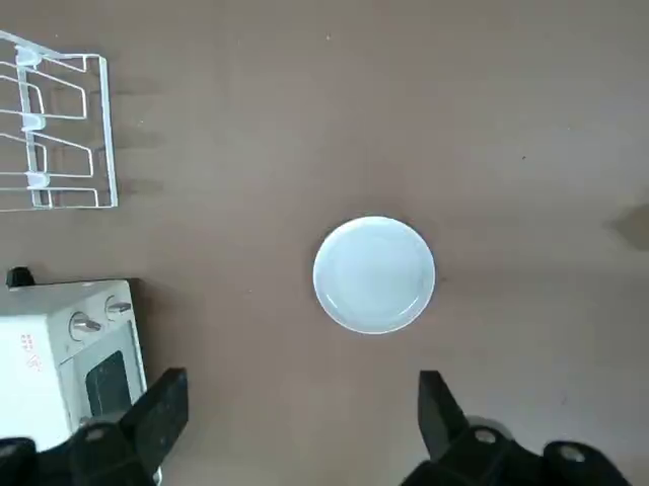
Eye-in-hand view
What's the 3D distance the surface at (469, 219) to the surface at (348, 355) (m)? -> 0.291 metres
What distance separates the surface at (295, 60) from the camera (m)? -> 0.578 metres
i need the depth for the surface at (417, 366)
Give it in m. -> 0.645 metres
